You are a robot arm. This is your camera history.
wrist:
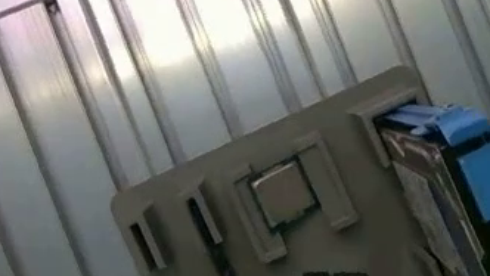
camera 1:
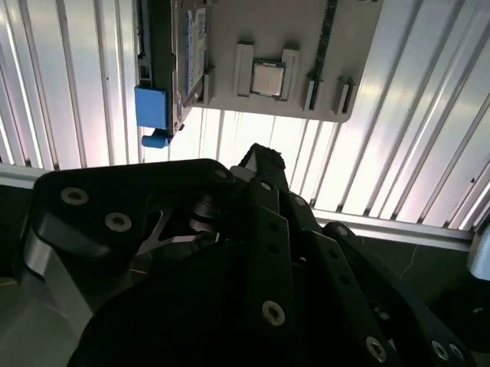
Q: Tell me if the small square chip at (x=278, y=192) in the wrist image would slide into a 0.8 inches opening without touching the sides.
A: No.
